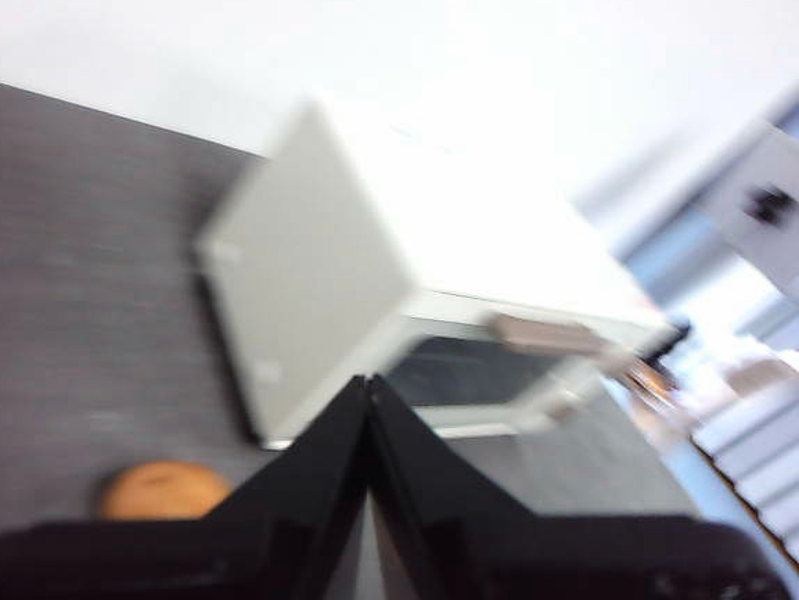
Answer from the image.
[request] In a horizontally flipped copy of this photo, which side would the oven near (327, 268) be on compared with the potato near (162, 491), left or right?
[reply] left
[request] Imagine showing someone this image flipped left-to-right; which object would they see farther right, the potato near (162, 491) or the oven near (327, 268)?
[reply] the potato
[request] Scanning the photo from top to bottom, which of the potato near (162, 491) or the oven near (327, 268) would you reach first?
[reply] the oven
